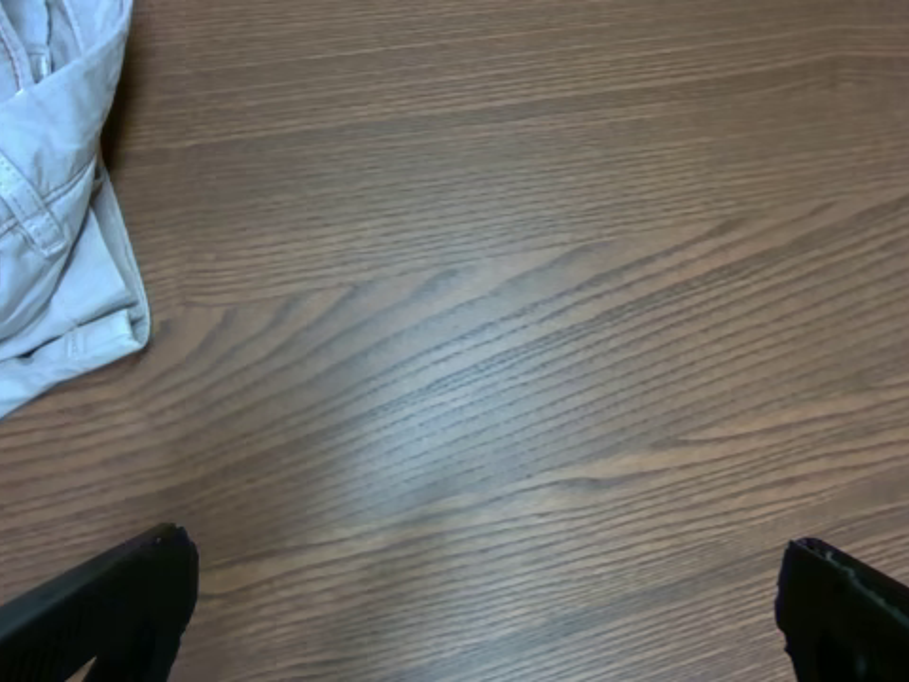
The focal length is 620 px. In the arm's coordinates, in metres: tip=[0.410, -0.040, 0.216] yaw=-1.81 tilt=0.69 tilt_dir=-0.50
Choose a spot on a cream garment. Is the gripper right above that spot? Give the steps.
Cream garment: at (16, 302)
Going straight down, the gripper lands at: (394, 497)
Gap right in the picture ≈ -0.157 m
Gap up in the picture ≈ 0.077 m
Picture right, in the arm's axes = (cos(yaw), sin(yaw)) = (cos(-1.81), sin(-1.81)) = (-0.237, -0.972)
Picture up, in the arm's axes = (-sin(yaw), cos(yaw)) = (0.972, -0.237)
Move = gap right * picture right + gap up * picture up = -0.157 * (-0.237, -0.972) + 0.077 * (0.972, -0.237) = (0.112, 0.134) m
New position = tip + move = (0.410, -0.040) + (0.112, 0.134) = (0.522, 0.094) m
Distance to move = sqrt(0.112^2 + 0.134^2) = 0.175 m
Lined up (within 0.02 m)? 0.175 >= 0.02, so no
